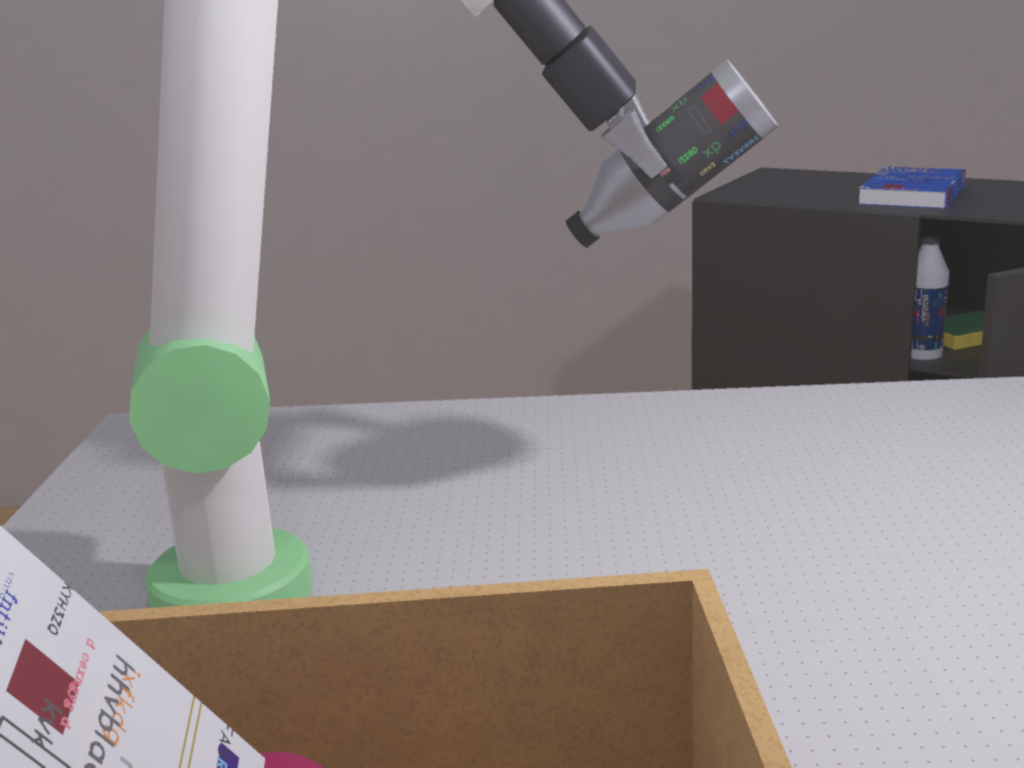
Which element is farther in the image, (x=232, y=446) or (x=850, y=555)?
(x=850, y=555)

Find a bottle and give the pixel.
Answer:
[685, 150]

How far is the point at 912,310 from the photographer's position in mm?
1733

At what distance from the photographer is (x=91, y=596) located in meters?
1.001

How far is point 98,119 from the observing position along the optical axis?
2889 millimetres

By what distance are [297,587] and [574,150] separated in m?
2.390

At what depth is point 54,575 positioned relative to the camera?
0.487 m

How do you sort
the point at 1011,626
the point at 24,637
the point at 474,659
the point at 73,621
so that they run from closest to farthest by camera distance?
the point at 24,637, the point at 73,621, the point at 474,659, the point at 1011,626

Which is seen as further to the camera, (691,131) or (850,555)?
(850,555)

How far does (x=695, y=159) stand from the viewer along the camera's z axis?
91.9 cm

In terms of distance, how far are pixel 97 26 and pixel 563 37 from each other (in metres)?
2.268

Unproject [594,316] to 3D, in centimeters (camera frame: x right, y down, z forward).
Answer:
(24.0, -19.6, 335.2)

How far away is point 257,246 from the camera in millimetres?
881

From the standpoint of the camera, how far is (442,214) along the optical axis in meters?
3.156

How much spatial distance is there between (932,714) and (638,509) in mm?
370

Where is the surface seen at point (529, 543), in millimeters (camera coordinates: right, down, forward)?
(16, 145, 1050)

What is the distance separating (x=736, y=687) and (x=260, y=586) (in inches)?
19.42

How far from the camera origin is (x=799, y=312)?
1.831 metres
